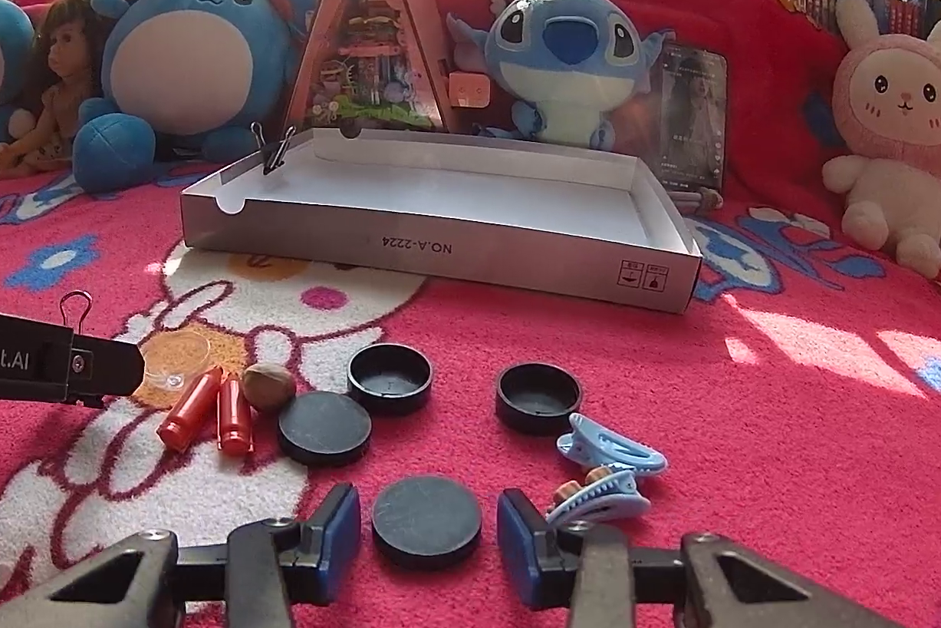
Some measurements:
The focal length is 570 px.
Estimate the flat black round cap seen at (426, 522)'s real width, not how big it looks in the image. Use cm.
~3.0 cm
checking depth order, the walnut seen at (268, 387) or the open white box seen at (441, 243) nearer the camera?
the walnut
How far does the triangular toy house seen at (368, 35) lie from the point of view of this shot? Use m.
~0.477 m
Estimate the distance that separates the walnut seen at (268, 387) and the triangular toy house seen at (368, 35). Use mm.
~421 mm
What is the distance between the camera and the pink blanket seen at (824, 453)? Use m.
~0.196 m
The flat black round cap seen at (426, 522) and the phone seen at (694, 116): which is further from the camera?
the phone
